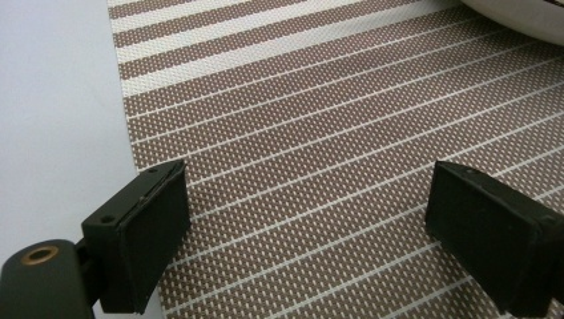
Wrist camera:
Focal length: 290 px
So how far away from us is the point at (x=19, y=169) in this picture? 112 mm.
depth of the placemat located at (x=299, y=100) 126 mm.
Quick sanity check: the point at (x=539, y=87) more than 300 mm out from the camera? No.
